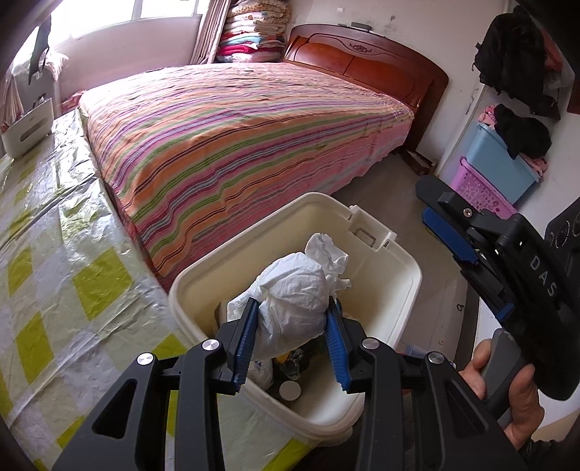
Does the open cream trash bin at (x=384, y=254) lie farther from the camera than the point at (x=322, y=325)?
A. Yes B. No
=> A
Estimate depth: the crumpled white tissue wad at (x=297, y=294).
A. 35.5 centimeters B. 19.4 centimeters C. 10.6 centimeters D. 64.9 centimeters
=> C
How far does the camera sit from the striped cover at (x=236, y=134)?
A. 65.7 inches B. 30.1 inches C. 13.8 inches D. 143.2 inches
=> C
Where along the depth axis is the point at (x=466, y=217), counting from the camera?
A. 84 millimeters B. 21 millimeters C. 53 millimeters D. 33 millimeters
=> A
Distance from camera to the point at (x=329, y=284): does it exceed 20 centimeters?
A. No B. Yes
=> A
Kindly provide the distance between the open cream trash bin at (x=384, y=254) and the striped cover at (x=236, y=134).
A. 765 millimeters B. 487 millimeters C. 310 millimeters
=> C
